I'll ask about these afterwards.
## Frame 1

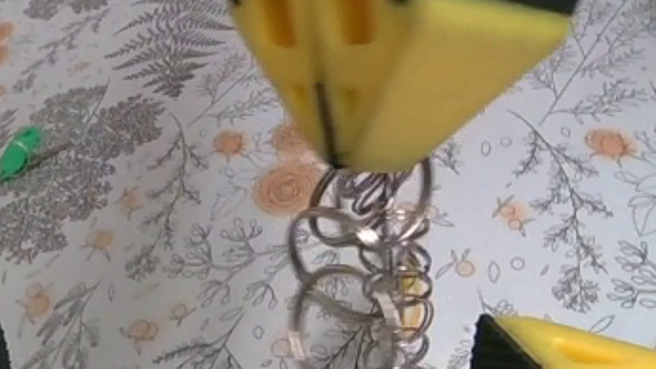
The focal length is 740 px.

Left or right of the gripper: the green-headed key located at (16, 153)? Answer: Left.
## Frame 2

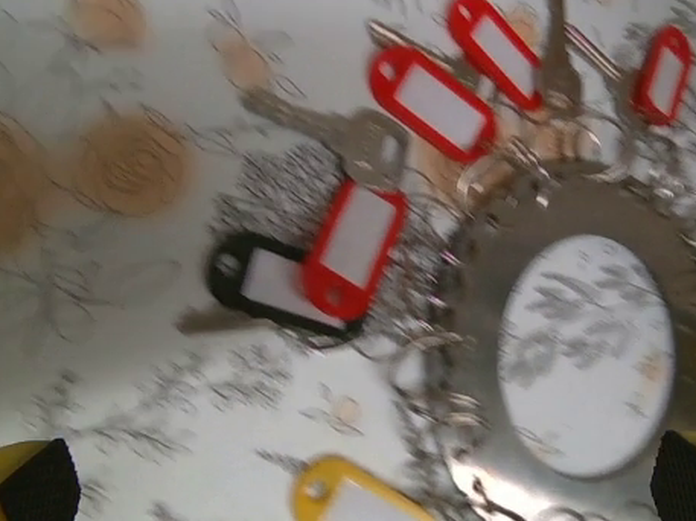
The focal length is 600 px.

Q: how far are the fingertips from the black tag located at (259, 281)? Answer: 3.2 in.
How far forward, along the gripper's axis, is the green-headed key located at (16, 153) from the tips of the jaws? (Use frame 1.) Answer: 13.2 in.
